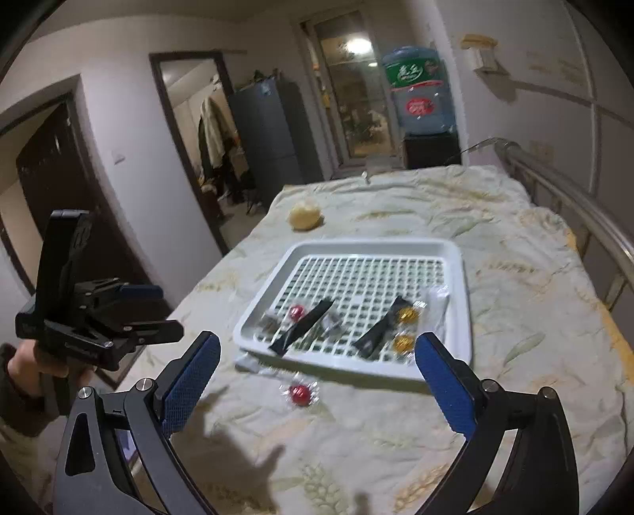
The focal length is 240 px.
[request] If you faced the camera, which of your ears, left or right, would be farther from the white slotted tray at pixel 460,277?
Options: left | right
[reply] right
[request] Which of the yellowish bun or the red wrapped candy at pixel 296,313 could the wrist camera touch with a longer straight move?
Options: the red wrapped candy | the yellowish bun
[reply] the yellowish bun
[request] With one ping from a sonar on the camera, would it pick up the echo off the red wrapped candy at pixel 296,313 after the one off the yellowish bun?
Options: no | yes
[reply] no
